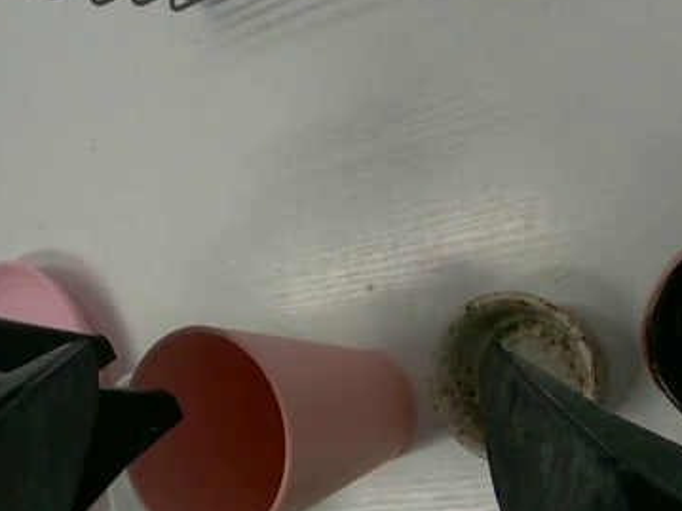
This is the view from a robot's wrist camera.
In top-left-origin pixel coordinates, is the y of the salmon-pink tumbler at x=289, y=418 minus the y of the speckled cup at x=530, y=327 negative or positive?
Positive.
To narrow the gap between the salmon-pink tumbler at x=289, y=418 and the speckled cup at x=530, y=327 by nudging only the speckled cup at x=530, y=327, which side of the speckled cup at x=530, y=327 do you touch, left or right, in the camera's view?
Right.
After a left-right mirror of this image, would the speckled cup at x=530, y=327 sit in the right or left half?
Left.
